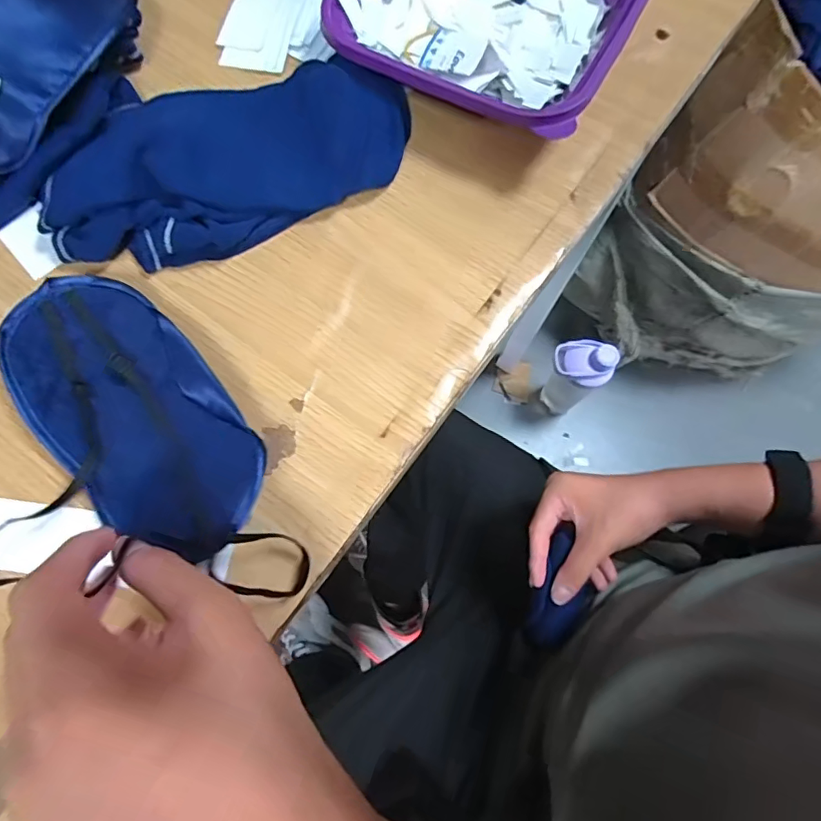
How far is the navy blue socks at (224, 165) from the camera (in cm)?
31.4
